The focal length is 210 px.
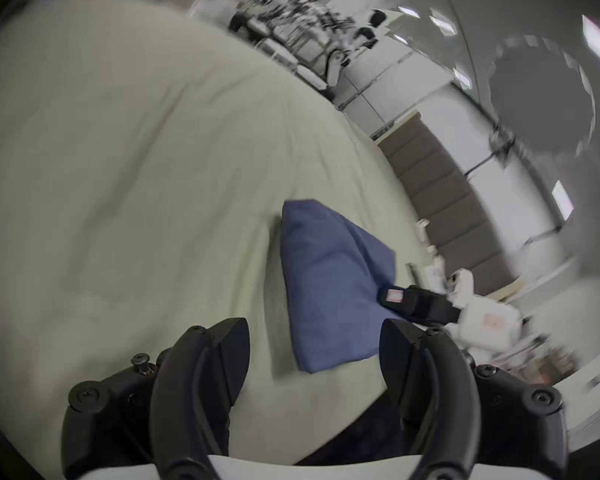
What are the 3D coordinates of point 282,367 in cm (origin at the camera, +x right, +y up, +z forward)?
(-1.6, -11.1, 16.4)

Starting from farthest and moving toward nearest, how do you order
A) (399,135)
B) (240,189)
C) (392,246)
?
(399,135), (392,246), (240,189)

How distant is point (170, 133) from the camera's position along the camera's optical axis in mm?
190

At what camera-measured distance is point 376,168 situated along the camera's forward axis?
754mm

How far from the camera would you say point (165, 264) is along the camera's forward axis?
0.138 m

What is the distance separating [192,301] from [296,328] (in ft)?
0.304

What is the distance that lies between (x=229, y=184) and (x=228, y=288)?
114mm

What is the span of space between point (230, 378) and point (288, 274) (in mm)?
128

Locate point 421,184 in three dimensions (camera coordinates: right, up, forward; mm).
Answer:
(659, 297, 1001)

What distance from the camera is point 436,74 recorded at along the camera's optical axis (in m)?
1.799

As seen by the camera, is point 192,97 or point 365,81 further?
point 365,81

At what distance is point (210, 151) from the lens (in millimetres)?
221

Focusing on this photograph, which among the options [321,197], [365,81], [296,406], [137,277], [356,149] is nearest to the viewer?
[137,277]

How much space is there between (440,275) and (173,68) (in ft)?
3.467

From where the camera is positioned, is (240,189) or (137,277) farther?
(240,189)

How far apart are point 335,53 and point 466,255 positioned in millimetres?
2529

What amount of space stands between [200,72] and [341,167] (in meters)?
0.379

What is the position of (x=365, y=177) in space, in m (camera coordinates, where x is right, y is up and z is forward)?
(0.192, 0.183, 0.585)

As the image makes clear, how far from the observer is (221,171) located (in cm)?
21.9

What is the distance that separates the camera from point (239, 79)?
0.371 m

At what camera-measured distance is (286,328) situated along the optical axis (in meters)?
0.187

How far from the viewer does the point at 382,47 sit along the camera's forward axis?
245.6cm

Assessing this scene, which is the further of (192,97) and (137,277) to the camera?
(192,97)
